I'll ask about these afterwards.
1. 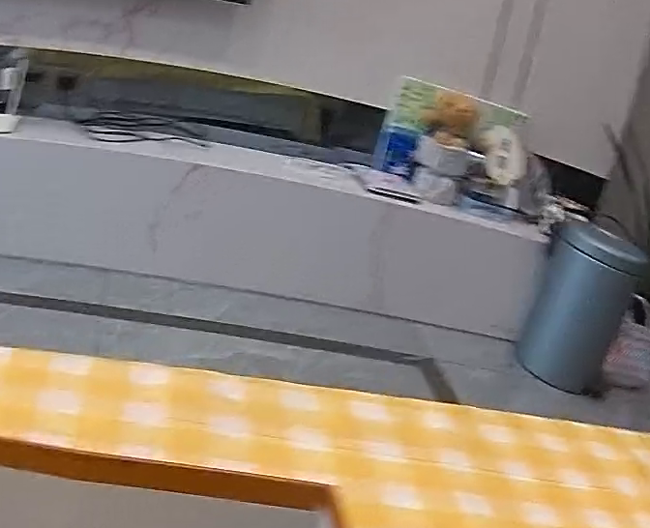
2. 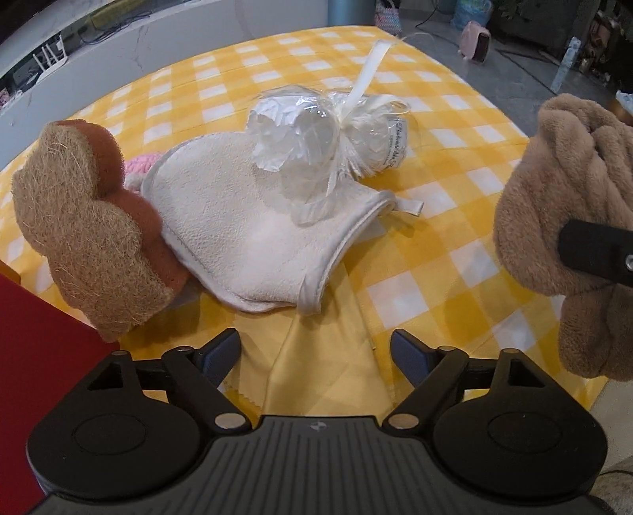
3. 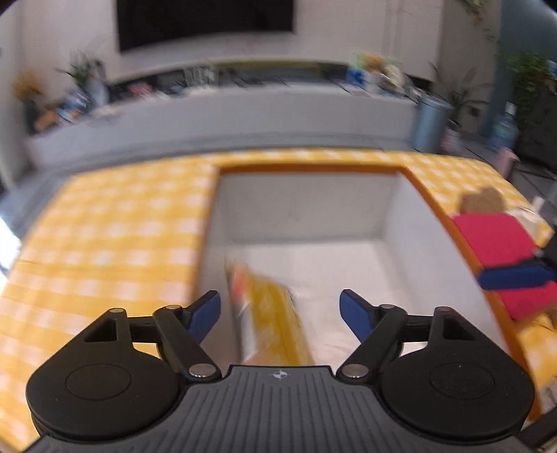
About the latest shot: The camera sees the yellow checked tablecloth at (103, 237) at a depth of 0.3 m.
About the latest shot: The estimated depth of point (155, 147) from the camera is 1.6 m.
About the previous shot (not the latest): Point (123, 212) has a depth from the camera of 0.1 m.
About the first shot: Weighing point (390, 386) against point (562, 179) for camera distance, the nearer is point (390, 386).
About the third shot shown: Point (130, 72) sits 1.4 m from the camera.
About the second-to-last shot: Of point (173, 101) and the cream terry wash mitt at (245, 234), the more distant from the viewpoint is point (173, 101).
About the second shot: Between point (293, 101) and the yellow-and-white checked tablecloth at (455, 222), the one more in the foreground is point (293, 101).
